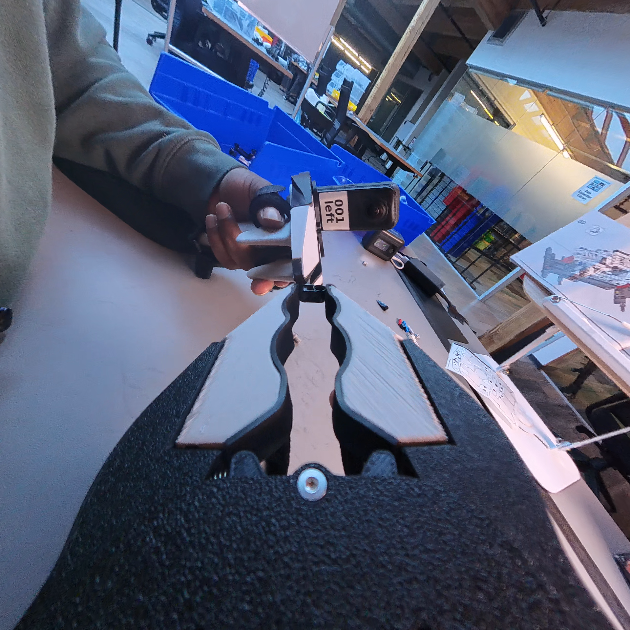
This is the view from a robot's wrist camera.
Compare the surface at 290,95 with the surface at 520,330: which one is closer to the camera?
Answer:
surface at 520,330
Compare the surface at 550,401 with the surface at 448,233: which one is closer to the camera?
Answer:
surface at 550,401
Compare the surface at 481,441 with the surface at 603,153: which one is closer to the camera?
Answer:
surface at 481,441
